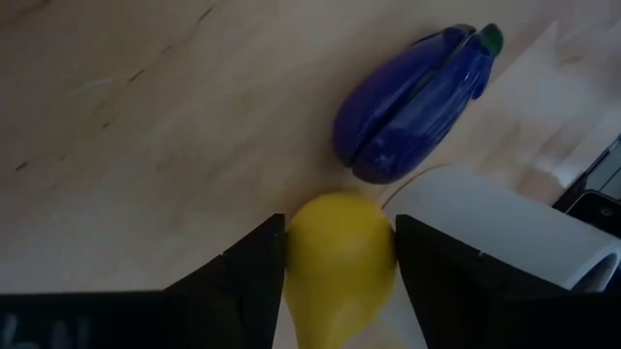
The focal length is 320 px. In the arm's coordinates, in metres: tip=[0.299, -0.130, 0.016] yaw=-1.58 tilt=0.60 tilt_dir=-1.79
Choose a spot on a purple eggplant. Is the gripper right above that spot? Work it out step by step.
Purple eggplant: at (411, 102)
Going straight down, the gripper lands at: (341, 232)
Gap right in the image ≈ 0.021 m
Gap up in the image ≈ 0.044 m
Image right, in the arm's axes = (cos(yaw), sin(yaw)) = (cos(-1.58), sin(-1.58)) = (-0.009, -1.000)
Image up, in the arm's axes = (-sin(yaw), cos(yaw)) = (1.000, -0.009)
Move = gap right × image right + gap up × image up = 0.021 × (-0.009, -1.000) + 0.044 × (1.000, -0.009) = (0.044, -0.021) m
Goal = tip + move = (0.299, -0.130) + (0.044, -0.021) = (0.343, -0.151) m
Length of the move = √(0.044² + (-0.021)²) = 0.049 m
Lined up (within 0.02 m)? 0.049 ≥ 0.02, so no
